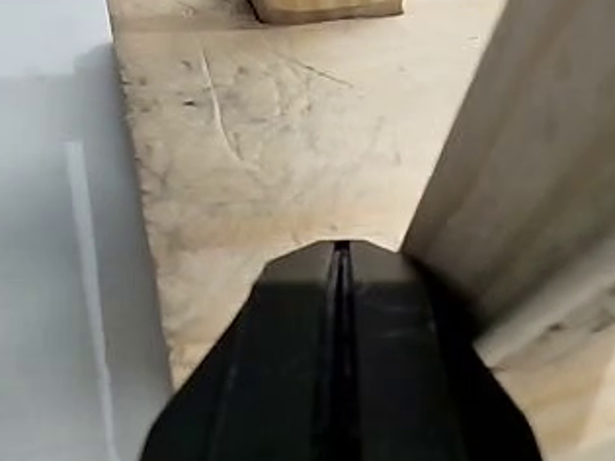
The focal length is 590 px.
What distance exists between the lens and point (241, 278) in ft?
0.346

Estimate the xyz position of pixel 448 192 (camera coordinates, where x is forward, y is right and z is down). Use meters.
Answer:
(0.076, 0.018, -0.005)

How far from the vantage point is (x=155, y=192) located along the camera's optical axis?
11.4cm

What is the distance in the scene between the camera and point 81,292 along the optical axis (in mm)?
128

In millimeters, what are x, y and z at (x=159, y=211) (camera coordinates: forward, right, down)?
(111, -28, -3)

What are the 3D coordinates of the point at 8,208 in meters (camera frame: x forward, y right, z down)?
(0.137, -0.067, -0.005)

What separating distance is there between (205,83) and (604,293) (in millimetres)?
96

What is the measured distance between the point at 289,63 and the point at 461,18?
50 millimetres

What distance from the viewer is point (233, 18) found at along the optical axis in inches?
5.77

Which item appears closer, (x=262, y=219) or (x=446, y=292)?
(x=446, y=292)

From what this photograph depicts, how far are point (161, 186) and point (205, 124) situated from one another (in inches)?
0.75

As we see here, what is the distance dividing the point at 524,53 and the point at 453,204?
0.021m

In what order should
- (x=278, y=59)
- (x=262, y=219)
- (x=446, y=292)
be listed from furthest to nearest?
(x=278, y=59) → (x=262, y=219) → (x=446, y=292)

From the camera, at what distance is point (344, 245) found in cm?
9.6

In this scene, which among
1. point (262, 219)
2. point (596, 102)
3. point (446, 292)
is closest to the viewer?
point (596, 102)

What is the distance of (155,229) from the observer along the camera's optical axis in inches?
4.30

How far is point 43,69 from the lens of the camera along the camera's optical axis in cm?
16.3

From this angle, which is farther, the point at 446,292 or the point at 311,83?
the point at 311,83

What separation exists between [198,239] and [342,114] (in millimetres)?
45

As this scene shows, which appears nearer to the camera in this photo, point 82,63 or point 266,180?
point 266,180

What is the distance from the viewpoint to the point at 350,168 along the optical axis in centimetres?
12.2

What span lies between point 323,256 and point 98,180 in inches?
3.12

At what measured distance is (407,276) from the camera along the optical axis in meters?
0.080
